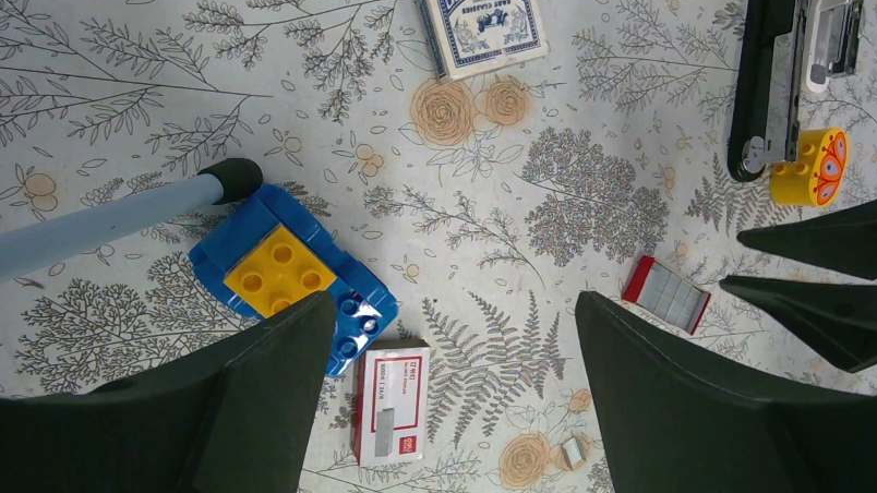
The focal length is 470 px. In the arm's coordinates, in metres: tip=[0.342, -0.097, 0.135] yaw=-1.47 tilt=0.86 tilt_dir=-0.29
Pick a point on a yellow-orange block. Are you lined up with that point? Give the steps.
Yellow-orange block: pixel (280, 274)
Where the gripper would land, going straight down: (370, 249)
Offset right in the image ≈ -0.049 m
Offset up in the image ≈ -0.001 m
Image right, in the arm's axes = (cos(yaw), sin(yaw)) = (cos(-1.47), sin(-1.47)) = (0.101, -0.995)
Image up, in the arm's axes = (-sin(yaw), cos(yaw)) = (0.995, 0.101)
Move = offset right × image right + offset up × image up = -0.049 × (0.101, -0.995) + (-0.001) × (0.995, 0.101) = (-0.006, 0.049) m
Target = tip + move = (0.342, -0.097) + (-0.006, 0.049) = (0.336, -0.048) m
Distance to move = √((-0.006)² + 0.049²) = 0.049 m
Lined up (within 0.02 m)? 0.049 ≥ 0.02, so no
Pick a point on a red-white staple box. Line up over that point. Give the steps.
Red-white staple box: pixel (393, 367)
Where the gripper would land, going straight down: (370, 249)
Offset right in the image ≈ 0.009 m
Offset up in the image ≈ -0.064 m
Image right, in the arm's axes = (cos(yaw), sin(yaw)) = (cos(-1.47), sin(-1.47)) = (0.101, -0.995)
Image up, in the arm's axes = (-sin(yaw), cos(yaw)) = (0.995, 0.101)
Move = offset right × image right + offset up × image up = 0.009 × (0.101, -0.995) + (-0.064) × (0.995, 0.101) = (-0.063, -0.015) m
Target = tip + move = (0.342, -0.097) + (-0.063, -0.015) = (0.279, -0.112) m
Distance to move = √((-0.063)² + (-0.015)²) = 0.065 m
Already lined up (within 0.02 m)? 0.065 ≥ 0.02, so no
